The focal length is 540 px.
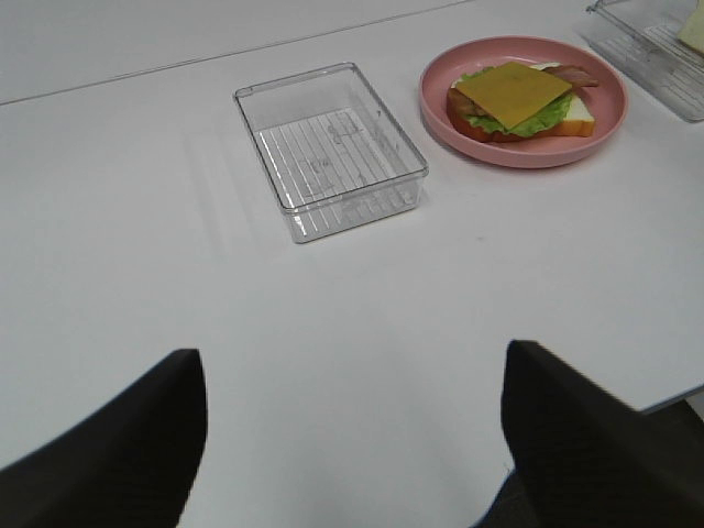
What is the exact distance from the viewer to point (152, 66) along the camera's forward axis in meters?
0.678

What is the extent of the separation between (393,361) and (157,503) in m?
0.313

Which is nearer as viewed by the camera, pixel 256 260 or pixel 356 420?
pixel 356 420

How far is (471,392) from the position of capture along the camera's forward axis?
37.9cm

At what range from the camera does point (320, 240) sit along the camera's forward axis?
478 mm

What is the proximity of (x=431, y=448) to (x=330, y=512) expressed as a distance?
0.075m

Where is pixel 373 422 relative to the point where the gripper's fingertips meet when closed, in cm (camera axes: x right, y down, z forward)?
(1.6, 9.2, 24.6)

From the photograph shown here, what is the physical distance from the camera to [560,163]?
515 mm

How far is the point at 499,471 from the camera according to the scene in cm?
34.4

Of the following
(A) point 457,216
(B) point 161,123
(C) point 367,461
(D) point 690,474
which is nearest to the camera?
(D) point 690,474

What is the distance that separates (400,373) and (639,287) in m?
0.205

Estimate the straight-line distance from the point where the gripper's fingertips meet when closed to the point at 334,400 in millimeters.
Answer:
270

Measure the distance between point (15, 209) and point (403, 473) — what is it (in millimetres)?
428

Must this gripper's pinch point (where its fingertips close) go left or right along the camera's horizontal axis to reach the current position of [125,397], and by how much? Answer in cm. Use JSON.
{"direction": "left", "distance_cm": 3.8}

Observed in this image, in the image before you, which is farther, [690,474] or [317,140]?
[317,140]

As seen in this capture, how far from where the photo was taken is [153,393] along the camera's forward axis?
0.312 ft

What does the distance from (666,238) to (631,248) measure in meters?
0.033

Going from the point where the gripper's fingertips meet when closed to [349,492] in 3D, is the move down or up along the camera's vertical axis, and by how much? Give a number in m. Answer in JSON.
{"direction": "down", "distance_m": 0.125}

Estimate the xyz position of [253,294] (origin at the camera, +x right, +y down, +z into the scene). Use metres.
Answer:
(-0.079, 0.044, 0.442)

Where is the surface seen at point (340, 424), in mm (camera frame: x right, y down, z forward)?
(-6, 124, 368)

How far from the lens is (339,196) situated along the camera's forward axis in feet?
1.463

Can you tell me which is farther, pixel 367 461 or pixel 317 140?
pixel 317 140

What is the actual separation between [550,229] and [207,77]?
434 mm

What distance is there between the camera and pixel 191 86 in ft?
2.122

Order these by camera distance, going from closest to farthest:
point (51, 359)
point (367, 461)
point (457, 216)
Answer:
point (367, 461) → point (51, 359) → point (457, 216)

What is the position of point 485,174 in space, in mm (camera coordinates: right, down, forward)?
(131, -64, 526)

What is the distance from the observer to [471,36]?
69.6cm
